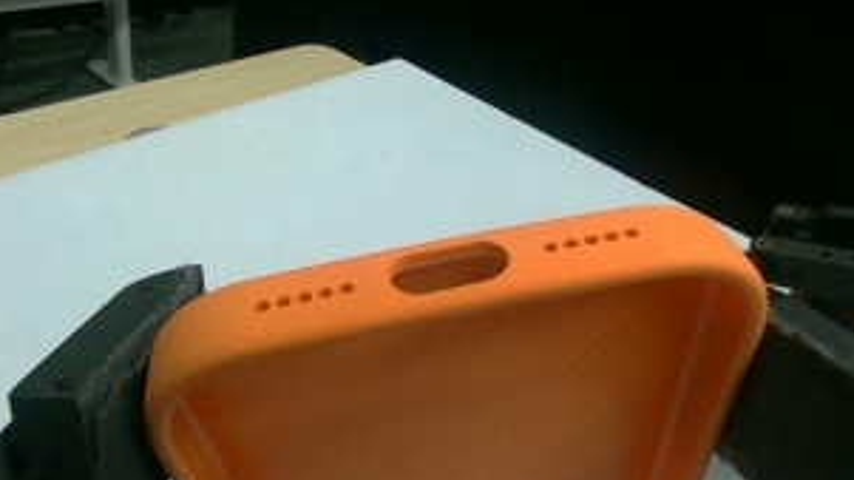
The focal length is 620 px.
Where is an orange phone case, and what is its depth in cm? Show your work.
Location: (435, 407)
Endpoints: (146, 406), (727, 406)
Apparent size = 727 − 146 = 581 px
True size ≈ 7.5 cm
Depth = focal length × true size ÷ apparent size = 620 × 7.5 ÷ 581 = 8.0 cm
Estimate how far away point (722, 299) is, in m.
0.075
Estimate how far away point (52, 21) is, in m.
1.909
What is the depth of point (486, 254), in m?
0.072
